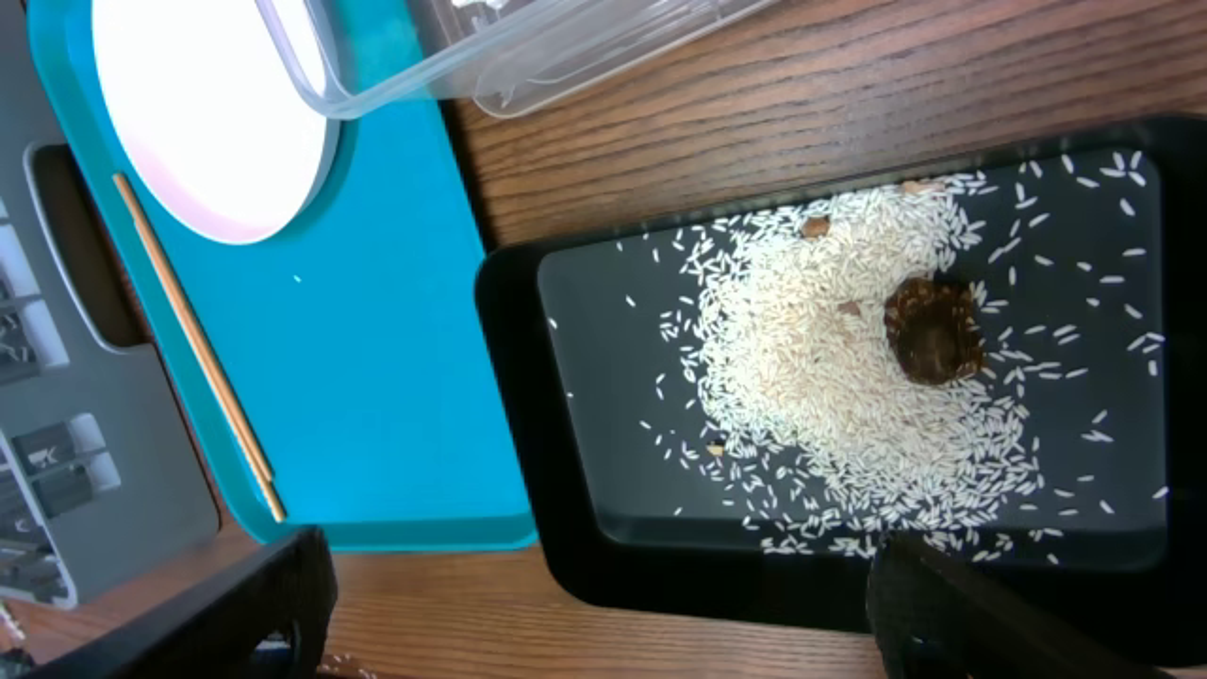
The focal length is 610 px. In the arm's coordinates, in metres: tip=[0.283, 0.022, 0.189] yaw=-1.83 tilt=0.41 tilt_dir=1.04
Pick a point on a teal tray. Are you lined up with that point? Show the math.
Teal tray: at (349, 347)
Where the gripper would land: (774, 288)
Offset right in the image: about -0.254 m
Offset up in the image: about -0.065 m
Image right, in the arm's axes = (cos(yaw), sin(yaw)) = (cos(-1.83), sin(-1.83)) = (-0.256, -0.967)
Image up, in the arm's axes = (-sin(yaw), cos(yaw)) = (0.967, -0.256)
Move = offset right * image right + offset up * image up = -0.254 * (-0.256, -0.967) + (-0.065) * (0.967, -0.256) = (0.002, 0.262) m
New position = tip + move = (0.283, 0.022) + (0.002, 0.262) = (0.285, 0.284) m
Length of the move = sqrt(0.002^2 + 0.262^2) = 0.262 m
Lined up (within 0.02 m)? 0.262 >= 0.02, so no
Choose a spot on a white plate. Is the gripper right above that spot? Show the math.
White plate: at (229, 144)
Where the gripper would land: (774, 288)
Offset right in the image: about -0.324 m
Offset up in the image: about 0.057 m
Image right, in the arm's axes = (cos(yaw), sin(yaw)) = (cos(-1.83), sin(-1.83)) = (-0.256, -0.967)
Image up, in the arm's axes = (-sin(yaw), cos(yaw)) = (0.967, -0.256)
Move = offset right * image right + offset up * image up = -0.324 * (-0.256, -0.967) + 0.057 * (0.967, -0.256) = (0.138, 0.299) m
New position = tip + move = (0.283, 0.022) + (0.138, 0.299) = (0.421, 0.321) m
Length of the move = sqrt(0.138^2 + 0.299^2) = 0.329 m
Lined up (within 0.02 m)? 0.329 >= 0.02, so no
